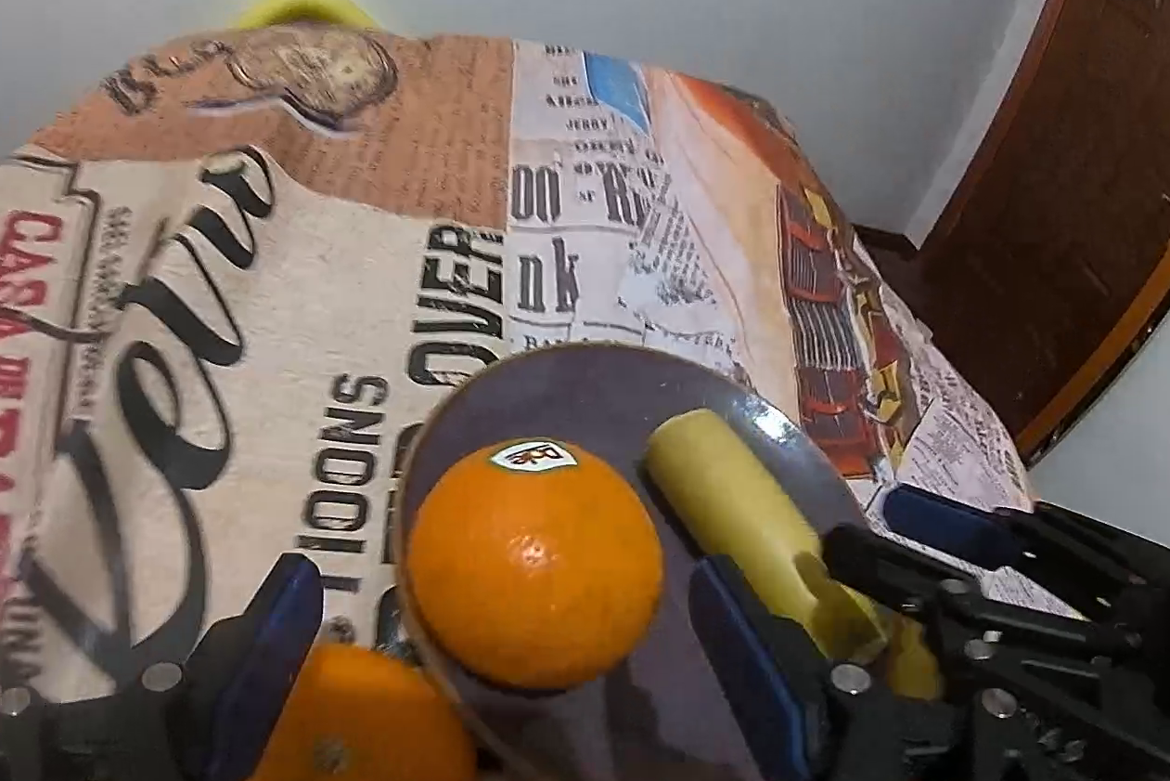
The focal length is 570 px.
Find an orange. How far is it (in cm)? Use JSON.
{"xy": [534, 551], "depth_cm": 12.3}
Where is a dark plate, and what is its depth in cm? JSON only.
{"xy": [643, 744], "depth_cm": 14.4}
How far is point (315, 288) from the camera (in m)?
0.251
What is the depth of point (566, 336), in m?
0.271
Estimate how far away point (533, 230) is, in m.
0.316
